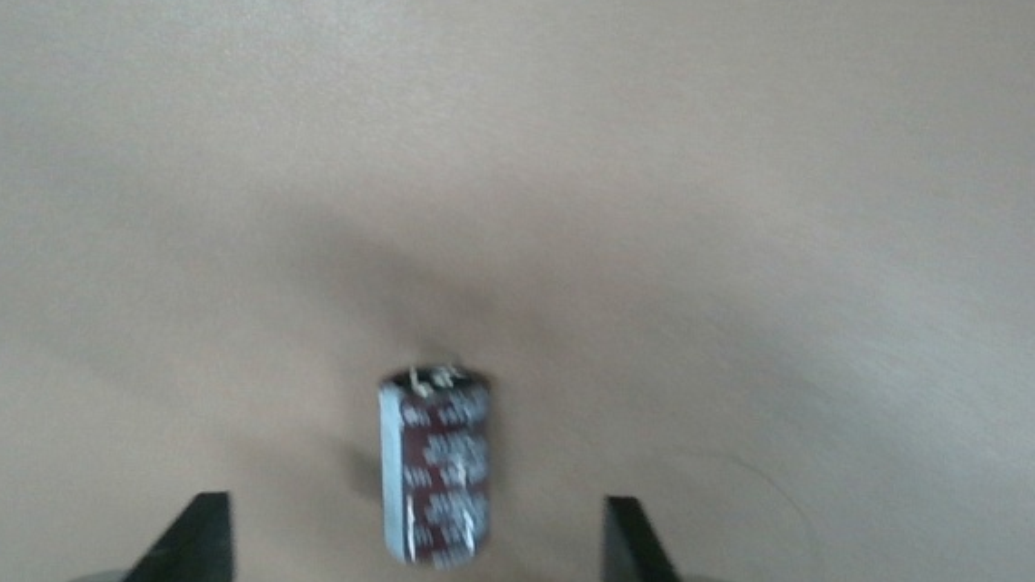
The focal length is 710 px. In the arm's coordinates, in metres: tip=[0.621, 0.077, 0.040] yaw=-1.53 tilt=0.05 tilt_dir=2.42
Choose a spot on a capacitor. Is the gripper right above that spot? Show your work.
Capacitor: pixel (432, 407)
Spot straight below the gripper: (423, 503)
Offset right in the picture ~ 0.002 m
Offset up in the picture ~ 0.026 m
Picture right, in the arm's axes = (cos(yaw), sin(yaw)) = (cos(-1.53), sin(-1.53)) = (0.041, -0.999)
Picture up, in the arm's axes = (-sin(yaw), cos(yaw)) = (0.999, 0.041)
Move = offset right * picture right + offset up * picture up = 0.002 * (0.041, -0.999) + 0.026 * (0.999, 0.041) = (0.026, -0.001) m
New position = tip + move = (0.621, 0.077) + (0.026, -0.001) = (0.647, 0.076) m
Length of the move = sqrt(0.026**2 + (-0.001)**2) = 0.026 m
Lined up (within 0.02 m)? 0.026 >= 0.02, so no
